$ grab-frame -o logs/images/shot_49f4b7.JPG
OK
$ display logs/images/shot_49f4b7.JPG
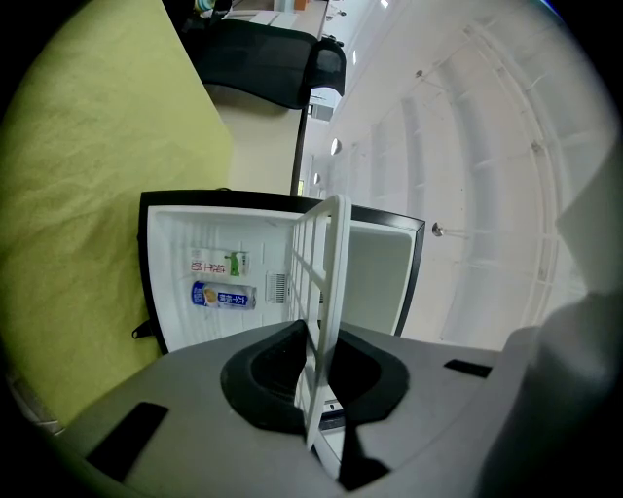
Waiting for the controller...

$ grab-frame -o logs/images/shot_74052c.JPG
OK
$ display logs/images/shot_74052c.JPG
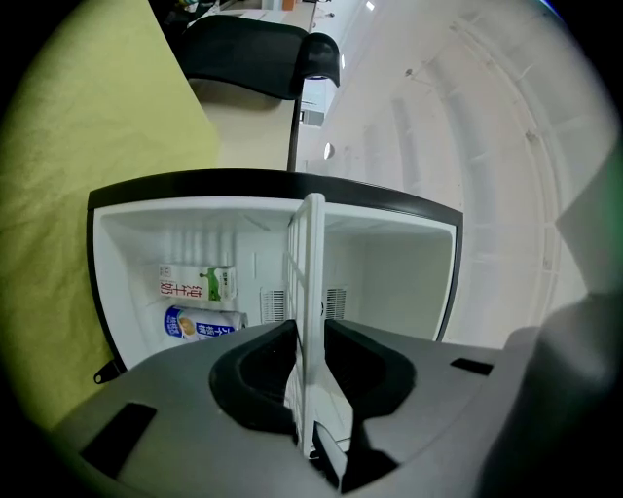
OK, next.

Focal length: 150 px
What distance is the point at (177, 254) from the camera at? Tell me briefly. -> Estimated at 24.9 centimetres.
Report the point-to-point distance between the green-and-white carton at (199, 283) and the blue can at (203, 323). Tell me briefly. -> About 5.9 centimetres.
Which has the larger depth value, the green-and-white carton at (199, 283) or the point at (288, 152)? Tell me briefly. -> Farther: the point at (288, 152)
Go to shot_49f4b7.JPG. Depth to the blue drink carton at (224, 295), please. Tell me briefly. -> Estimated at 25.4 centimetres.
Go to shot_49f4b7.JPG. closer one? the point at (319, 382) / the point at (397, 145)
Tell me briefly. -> The point at (319, 382), by the look of it.
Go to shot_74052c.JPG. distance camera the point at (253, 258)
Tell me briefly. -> Estimated at 29.4 centimetres.
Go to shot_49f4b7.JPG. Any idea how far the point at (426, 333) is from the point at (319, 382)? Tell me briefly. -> Around 312.6 centimetres, point to point.
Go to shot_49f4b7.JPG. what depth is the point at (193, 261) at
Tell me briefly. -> I'd say 24.1 centimetres.
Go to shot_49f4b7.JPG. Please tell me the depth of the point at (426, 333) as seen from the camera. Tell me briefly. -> Maybe 199.6 centimetres.
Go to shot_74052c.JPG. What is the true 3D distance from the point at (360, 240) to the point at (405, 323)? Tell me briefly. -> My estimate is 20.1 centimetres.
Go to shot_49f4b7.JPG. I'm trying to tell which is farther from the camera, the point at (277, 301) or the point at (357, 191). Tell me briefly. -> Farther: the point at (357, 191)
